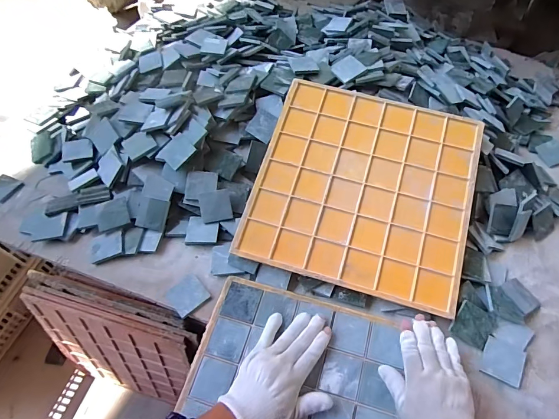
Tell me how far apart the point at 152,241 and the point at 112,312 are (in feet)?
0.645

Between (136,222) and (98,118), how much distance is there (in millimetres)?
212

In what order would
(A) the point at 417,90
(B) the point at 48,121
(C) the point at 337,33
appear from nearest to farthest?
(A) the point at 417,90
(B) the point at 48,121
(C) the point at 337,33

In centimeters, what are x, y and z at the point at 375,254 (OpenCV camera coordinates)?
(14.4, 6.7, 50.3)

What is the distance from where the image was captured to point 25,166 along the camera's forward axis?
0.648 m

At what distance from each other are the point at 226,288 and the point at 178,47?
516 millimetres

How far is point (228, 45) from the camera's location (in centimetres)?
72.5

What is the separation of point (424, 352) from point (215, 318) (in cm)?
28.6

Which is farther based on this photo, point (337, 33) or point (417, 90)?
point (337, 33)

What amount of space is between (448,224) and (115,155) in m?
0.560

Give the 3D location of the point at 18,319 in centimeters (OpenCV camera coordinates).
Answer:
(-64.3, 27.3, 90.0)

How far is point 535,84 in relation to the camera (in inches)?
30.55

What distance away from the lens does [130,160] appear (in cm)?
59.5

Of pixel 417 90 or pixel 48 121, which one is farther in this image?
pixel 48 121

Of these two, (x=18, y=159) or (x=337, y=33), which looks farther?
(x=337, y=33)

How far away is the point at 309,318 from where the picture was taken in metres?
0.477

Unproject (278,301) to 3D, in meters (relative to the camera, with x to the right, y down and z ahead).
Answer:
(0.000, 0.134, 0.502)

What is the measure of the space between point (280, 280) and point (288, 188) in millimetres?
144

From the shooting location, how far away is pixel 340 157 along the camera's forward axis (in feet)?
1.837

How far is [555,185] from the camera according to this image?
62.5cm

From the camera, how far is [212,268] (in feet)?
1.794

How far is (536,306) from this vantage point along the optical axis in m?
0.478

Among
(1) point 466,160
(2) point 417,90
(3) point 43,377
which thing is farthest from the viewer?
(3) point 43,377
